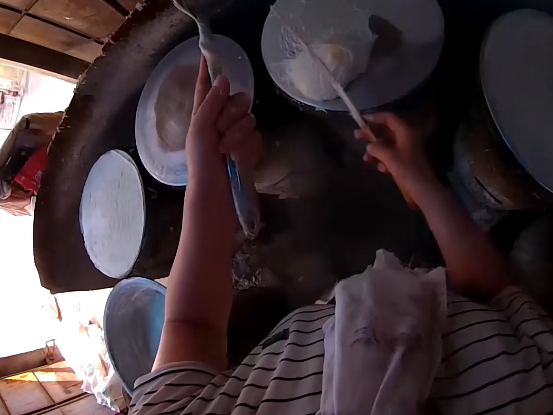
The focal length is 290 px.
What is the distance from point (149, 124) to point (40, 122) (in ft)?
4.566

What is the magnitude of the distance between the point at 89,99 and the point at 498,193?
117.5 centimetres

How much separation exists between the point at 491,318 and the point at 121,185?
0.832 m

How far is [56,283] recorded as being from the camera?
86.5 cm

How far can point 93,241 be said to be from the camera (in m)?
0.777

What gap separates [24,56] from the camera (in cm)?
139.0

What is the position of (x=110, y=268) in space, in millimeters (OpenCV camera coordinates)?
(-477, 181, 738)

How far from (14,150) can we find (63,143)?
973 mm

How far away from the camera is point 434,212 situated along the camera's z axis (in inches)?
13.74

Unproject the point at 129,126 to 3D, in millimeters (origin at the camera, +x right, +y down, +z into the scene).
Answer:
(-514, -285, 905)

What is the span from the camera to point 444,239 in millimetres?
349

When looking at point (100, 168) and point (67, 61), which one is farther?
point (67, 61)

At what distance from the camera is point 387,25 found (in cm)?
43.7

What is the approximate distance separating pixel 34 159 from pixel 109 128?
3.346 feet

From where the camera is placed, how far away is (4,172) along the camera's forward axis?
1.173 m

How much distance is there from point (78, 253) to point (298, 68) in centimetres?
104.4

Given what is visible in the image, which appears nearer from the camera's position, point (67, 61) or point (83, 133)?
point (83, 133)

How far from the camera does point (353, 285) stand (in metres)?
0.233

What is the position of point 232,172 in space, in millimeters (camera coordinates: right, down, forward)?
(-42, -33, 277)

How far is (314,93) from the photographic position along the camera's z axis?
0.486 m
